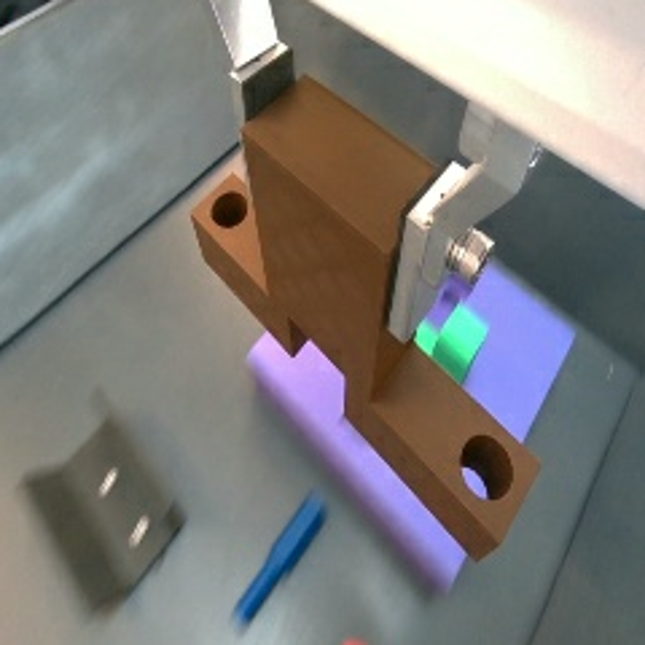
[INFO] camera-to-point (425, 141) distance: 52.7 centimetres
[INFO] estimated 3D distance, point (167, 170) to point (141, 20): 14.3 centimetres
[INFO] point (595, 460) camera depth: 42.2 centimetres
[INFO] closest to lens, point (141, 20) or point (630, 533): point (630, 533)
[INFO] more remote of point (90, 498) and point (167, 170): point (167, 170)
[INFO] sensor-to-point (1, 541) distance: 37.4 centimetres
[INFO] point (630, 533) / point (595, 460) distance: 7.8 centimetres
